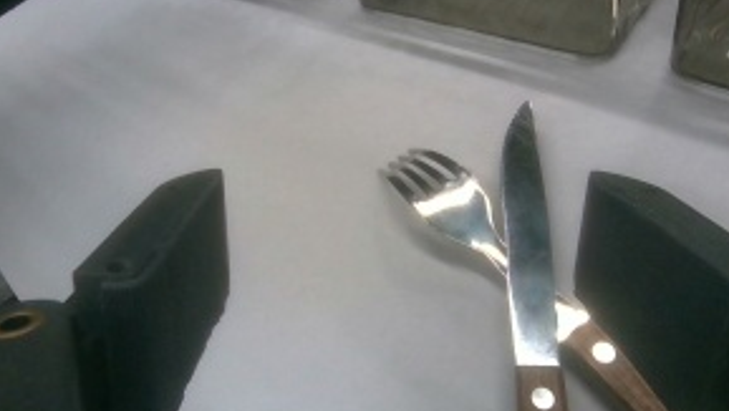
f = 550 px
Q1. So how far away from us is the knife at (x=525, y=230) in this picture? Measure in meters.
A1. Around 0.188 meters.

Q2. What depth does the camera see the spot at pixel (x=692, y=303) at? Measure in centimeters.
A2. I'd say 7.4 centimeters.

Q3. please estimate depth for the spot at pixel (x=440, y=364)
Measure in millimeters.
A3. That's 181 millimeters.

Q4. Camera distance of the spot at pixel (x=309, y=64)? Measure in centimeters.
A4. Maybe 29.9 centimeters.

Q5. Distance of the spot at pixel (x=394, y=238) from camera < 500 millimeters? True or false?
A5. True.

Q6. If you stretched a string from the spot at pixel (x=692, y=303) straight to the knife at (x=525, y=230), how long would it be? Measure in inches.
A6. It's about 4.5 inches.

